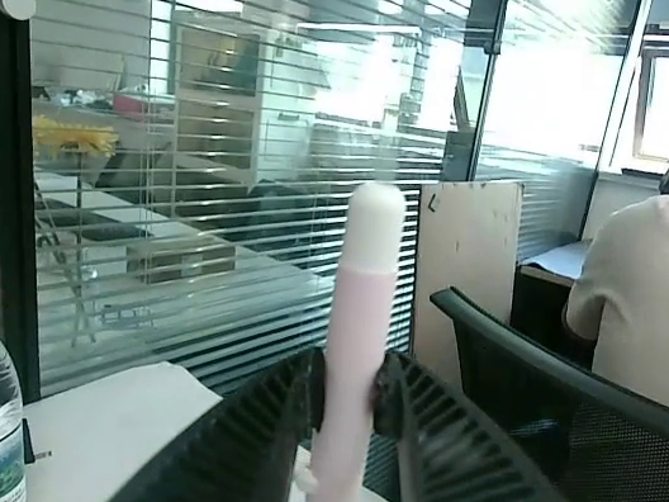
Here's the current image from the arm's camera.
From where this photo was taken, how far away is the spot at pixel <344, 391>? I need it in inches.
Depth: 5.3 in.
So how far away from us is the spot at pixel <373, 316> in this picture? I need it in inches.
About 5.1 in from the camera.
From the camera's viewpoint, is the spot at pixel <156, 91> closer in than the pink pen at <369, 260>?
No.
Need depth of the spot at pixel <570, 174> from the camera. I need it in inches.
It's roughly 66.8 in from the lens.
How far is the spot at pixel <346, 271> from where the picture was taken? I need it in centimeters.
Depth: 12.9 cm.
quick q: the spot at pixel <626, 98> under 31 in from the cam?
No.
